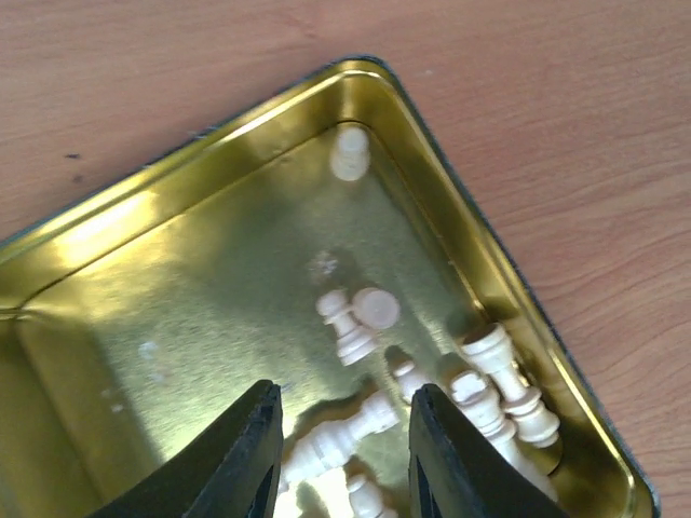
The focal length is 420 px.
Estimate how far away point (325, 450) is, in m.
0.15
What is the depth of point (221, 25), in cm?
18.7
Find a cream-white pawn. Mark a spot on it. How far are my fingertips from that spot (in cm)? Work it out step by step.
Where the fingertips would meet: pixel (351, 400), depth ~ 9.6 cm
Cream-white pawn: pixel (488, 351), depth ~ 15.6 cm
Ahead = object depth - fingertip depth = 15.6 - 9.6 = 6.0 cm
Right of the fingertips ~ 5.2 cm
Down from the fingertips ~ 0.2 cm
Total distance = sqrt(ahead**2 + right**2 + down**2) = sqrt(6.0**2 + 5.2**2 + 0.2**2) = 7.9 cm
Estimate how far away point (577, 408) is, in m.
0.14
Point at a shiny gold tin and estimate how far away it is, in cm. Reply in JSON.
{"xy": [162, 296], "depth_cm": 17.1}
